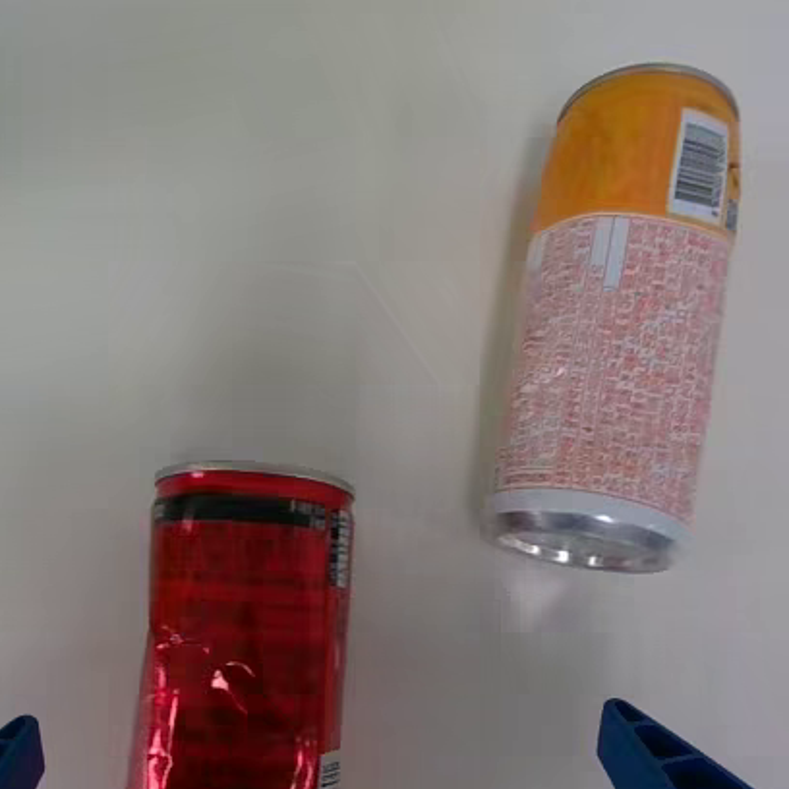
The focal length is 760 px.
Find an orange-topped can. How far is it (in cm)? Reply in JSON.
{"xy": [621, 350], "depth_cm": 19.2}
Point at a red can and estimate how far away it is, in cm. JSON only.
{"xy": [242, 699], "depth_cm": 16.5}
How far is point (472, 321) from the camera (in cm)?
24.2
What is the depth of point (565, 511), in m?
0.183
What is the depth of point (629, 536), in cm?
18.2
